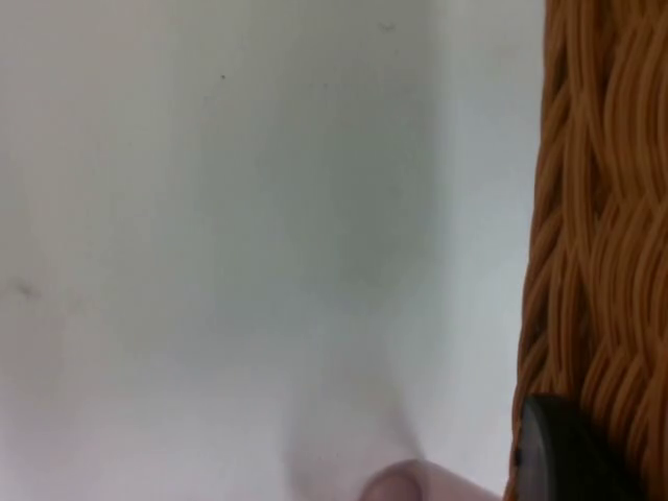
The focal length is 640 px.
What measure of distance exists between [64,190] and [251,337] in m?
0.094

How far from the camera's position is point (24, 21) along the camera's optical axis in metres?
0.221

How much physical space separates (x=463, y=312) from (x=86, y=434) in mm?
190

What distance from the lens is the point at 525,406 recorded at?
132mm

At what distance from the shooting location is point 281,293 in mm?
280

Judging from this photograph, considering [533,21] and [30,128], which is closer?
[30,128]

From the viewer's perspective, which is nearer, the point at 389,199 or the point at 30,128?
the point at 30,128

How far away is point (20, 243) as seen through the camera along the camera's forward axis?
0.742 feet

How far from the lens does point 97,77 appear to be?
23.4 centimetres

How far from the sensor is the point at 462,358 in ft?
1.110

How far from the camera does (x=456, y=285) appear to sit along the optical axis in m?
0.332

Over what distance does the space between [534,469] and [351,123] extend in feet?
0.669

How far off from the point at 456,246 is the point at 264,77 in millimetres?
131

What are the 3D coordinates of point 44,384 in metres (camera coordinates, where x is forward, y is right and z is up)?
(0.234, -0.106, -0.044)

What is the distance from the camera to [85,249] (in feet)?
0.777

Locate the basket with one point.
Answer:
(600, 240)

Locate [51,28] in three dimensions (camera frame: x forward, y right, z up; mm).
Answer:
(225, -100, 81)
